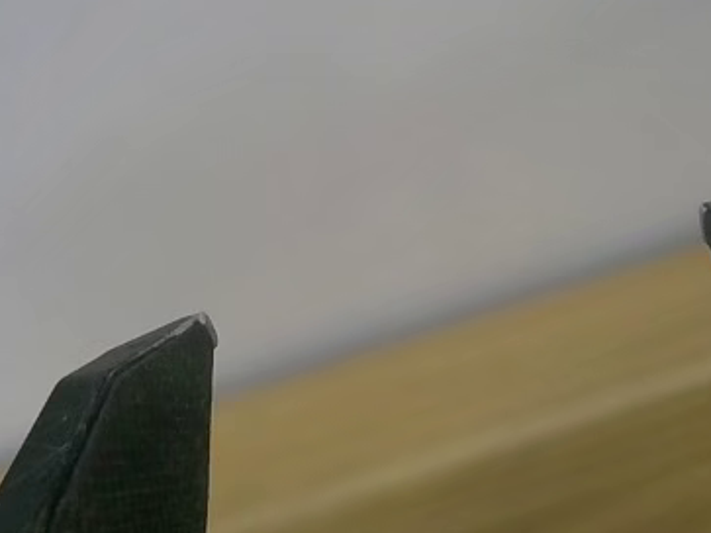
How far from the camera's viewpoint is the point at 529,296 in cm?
33.4

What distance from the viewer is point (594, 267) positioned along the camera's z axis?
13.06 inches

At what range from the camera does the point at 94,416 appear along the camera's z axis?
77 millimetres

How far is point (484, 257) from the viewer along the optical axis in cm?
31.6

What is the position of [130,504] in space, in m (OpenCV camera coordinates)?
(-0.022, 0.023, 0.077)

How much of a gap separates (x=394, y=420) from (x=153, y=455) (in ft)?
0.684

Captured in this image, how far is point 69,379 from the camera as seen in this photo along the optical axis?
85 mm

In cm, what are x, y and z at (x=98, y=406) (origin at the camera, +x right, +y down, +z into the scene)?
(-2.5, 1.4, 7.8)

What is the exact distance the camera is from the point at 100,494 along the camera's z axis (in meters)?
0.073

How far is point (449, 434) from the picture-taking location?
10.97 inches

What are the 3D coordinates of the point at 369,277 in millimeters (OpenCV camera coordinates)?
(6, 5, 309)

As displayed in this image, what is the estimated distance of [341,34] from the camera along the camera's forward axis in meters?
0.244

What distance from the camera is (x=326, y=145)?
0.872ft

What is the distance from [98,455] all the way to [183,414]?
0.84 inches
